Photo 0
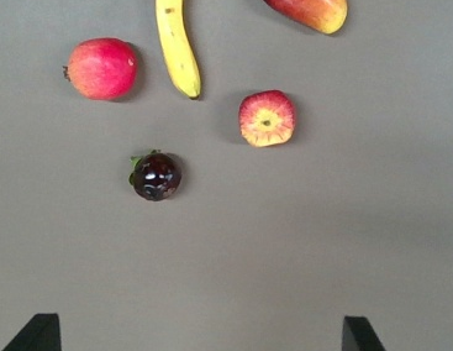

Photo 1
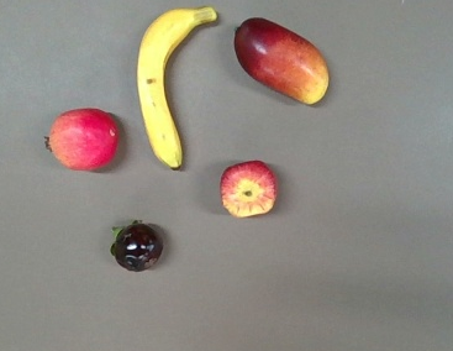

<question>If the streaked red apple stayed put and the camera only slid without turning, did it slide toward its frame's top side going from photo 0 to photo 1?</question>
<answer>yes</answer>
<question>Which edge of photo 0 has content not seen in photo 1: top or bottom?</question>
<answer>bottom</answer>
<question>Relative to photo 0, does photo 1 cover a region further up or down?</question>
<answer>up</answer>
